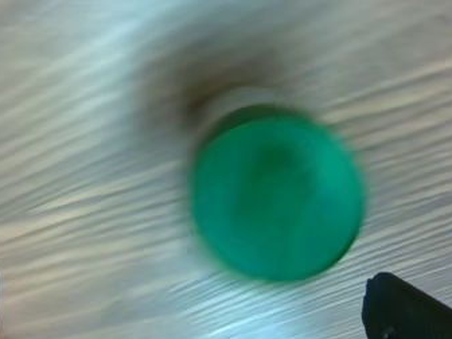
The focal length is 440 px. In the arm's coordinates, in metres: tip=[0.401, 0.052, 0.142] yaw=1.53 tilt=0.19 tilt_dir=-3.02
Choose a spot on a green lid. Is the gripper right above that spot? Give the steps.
Green lid: at (277, 186)
Where the gripper would land: (189, 188)
Offset right in the image ≈ 0.030 m
Offset up in the image ≈ 0.003 m
Image right, in the arm's axes = (cos(yaw), sin(yaw)) = (cos(1.53), sin(1.53)) = (0.041, 0.999)
Image up, in the arm's axes = (-sin(yaw), cos(yaw)) = (-0.999, 0.041)
Move = offset right × image right + offset up × image up = 0.030 × (0.041, 0.999) + 0.003 × (-0.999, 0.041) = (-0.002, 0.030) m
New position = tip + move = (0.401, 0.052) + (-0.002, 0.030) = (0.399, 0.082) m
Length of the move = √((-0.002)² + 0.030²) = 0.030 m
Lined up (within 0.02 m)? 0.030 ≥ 0.02, so no
